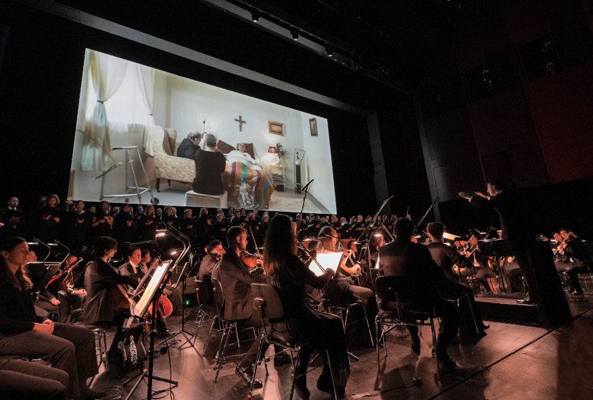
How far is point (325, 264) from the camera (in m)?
3.342
